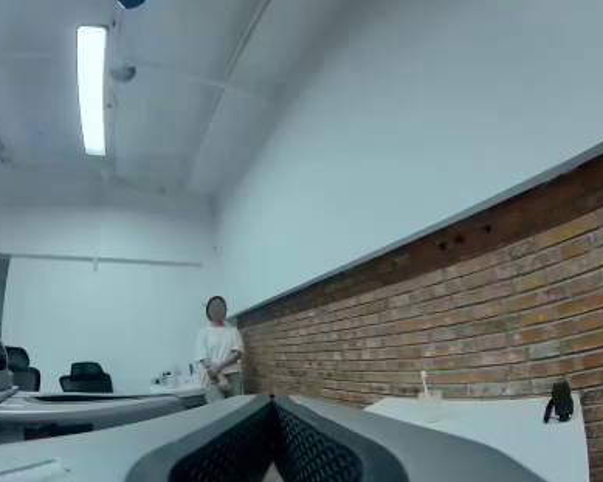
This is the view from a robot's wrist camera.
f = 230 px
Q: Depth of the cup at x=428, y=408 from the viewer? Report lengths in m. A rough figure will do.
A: 0.64 m
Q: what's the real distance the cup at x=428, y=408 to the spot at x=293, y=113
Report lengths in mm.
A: 1907 mm
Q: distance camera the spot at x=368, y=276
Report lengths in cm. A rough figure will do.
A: 118 cm
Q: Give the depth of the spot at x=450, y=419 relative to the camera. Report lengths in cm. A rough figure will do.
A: 58 cm
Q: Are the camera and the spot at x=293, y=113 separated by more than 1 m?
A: Yes
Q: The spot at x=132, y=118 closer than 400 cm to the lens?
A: Yes
